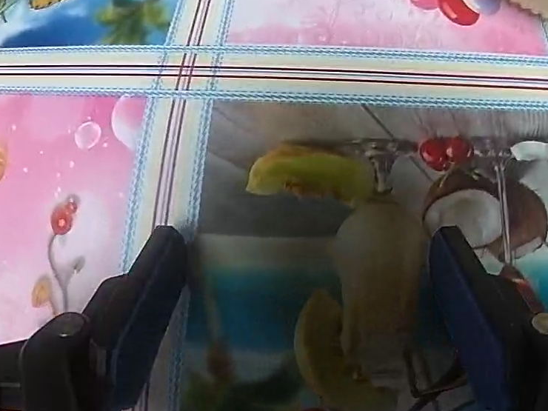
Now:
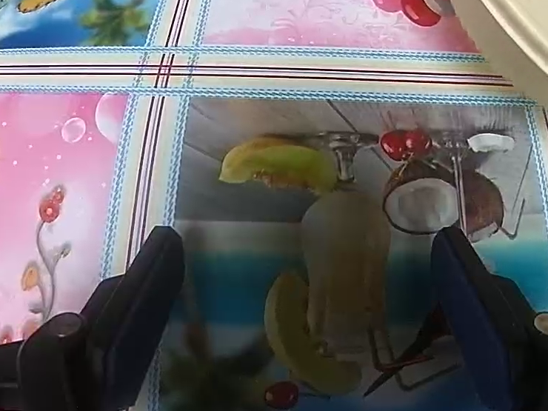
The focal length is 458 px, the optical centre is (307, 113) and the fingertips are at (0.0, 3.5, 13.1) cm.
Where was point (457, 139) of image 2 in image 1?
[499, 147]
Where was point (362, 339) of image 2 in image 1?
[398, 363]
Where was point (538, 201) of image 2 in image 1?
out of view
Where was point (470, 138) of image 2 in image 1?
[513, 146]
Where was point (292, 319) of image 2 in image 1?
[323, 342]
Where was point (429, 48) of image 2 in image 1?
[468, 49]
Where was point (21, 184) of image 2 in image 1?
[31, 192]
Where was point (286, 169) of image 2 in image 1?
[317, 179]
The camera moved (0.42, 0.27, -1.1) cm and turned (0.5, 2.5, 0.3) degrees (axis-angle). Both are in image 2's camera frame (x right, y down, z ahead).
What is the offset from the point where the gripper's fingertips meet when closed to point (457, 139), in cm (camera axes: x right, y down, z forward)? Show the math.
In image 1: (499, 147)
Lens distortion: too large to triangulate
Depth ≈ 14.9 cm
Right of the camera = (x − centre x) × depth / focal length = (457 − 307) × 14.9 / 458 = 4.9 cm
Down from the camera = (y − centre y) × depth / focal length = (139 − 113) × 14.9 / 458 = 0.8 cm
Offset = (right, down, depth) − fingertips = (4.9, 0.8, 14.9) − (0.0, 3.5, 13.1) = (4.9, -2.7, 1.8) cm
Is that point where the fingertips would close? no
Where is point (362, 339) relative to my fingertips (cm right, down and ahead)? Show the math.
In image 1: (398, 363)
Lens distortion: too large to triangulate
Depth ≈ 11.5 cm
Right of the camera ≈ 1.5 cm
Down from the camera ≈ 6.2 cm
Offset = (right, down, depth) − fingertips = (1.5, 6.2, 11.5) − (0.0, 3.5, 13.1) = (1.5, 2.7, -1.6) cm
Is that point where the fingertips would close? no
